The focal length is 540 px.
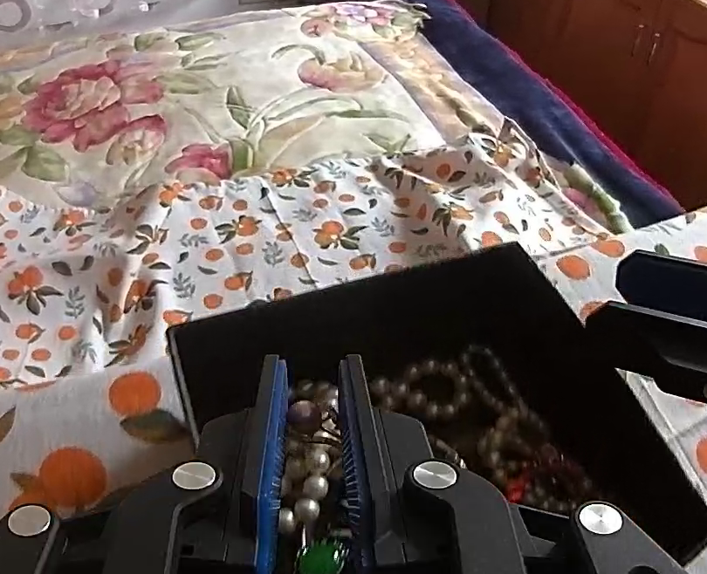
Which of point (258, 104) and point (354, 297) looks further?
point (258, 104)

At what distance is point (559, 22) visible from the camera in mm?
1407

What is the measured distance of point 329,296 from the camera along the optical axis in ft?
0.552

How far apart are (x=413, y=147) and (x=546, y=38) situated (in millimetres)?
1030

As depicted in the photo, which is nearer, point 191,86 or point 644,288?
point 644,288

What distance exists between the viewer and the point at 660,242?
0.284m

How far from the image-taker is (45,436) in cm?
17.9

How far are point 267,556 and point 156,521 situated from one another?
17mm

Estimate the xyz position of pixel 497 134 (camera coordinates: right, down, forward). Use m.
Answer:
(0.235, -0.240, 0.817)

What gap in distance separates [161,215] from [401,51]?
671 mm

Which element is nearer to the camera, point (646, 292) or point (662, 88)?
point (646, 292)

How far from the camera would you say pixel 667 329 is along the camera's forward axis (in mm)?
120

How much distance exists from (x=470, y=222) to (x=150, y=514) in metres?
0.558

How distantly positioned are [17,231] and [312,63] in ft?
2.058

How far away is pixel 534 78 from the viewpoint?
3.261 ft

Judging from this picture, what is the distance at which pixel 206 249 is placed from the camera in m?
0.619

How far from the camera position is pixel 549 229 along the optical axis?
644 mm

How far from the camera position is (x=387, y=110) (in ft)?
2.838

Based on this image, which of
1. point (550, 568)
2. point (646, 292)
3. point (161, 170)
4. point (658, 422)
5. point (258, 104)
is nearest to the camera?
point (550, 568)

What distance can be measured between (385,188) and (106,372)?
0.550 metres

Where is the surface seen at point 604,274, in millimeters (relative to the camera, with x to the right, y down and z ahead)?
(133, -4, 263)

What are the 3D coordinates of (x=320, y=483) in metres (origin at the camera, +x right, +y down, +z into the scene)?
(-0.009, 0.061, 0.159)

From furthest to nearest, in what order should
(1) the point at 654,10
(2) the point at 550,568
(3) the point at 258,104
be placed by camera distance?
(1) the point at 654,10 > (3) the point at 258,104 > (2) the point at 550,568
